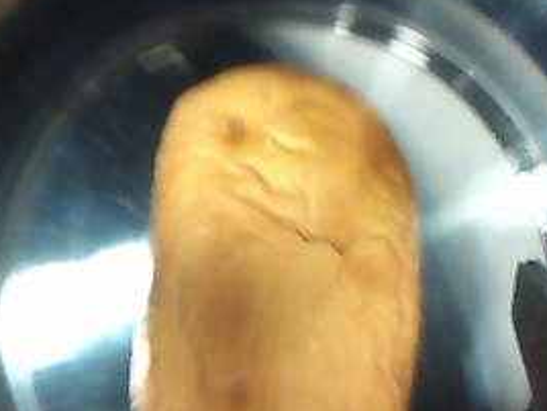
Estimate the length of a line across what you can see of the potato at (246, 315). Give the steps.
Actual span ≈ 4.5 cm
Opposite edges: (147, 305), (419, 334)
Apparent span = √((419 − 147)² + (334 − 305)²) = 274 px
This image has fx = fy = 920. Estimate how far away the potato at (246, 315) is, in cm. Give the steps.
Distance = focal length × actual span / apparent span = 920 × 4.5 / 274 = 15.1 cm
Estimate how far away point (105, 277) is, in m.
0.21
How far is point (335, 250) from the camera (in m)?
0.15
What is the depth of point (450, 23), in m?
0.20
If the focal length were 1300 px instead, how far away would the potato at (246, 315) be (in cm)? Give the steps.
Distance = focal length × actual span / apparent span = 1300 × 4.5 / 274 = 21.4 cm
